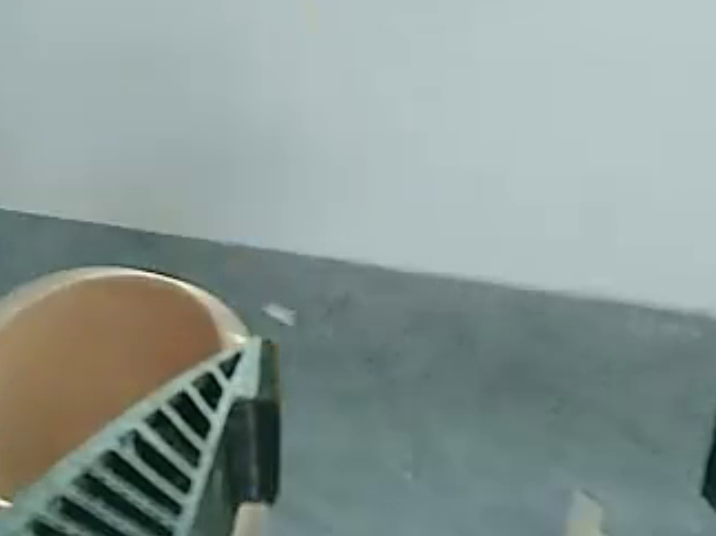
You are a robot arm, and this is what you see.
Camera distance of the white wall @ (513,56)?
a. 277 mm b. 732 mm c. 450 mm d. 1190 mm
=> c. 450 mm
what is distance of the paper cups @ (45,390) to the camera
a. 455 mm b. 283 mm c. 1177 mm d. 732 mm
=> b. 283 mm
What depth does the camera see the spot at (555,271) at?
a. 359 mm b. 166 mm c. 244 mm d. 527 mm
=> d. 527 mm
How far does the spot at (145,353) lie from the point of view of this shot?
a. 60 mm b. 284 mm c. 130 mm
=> b. 284 mm
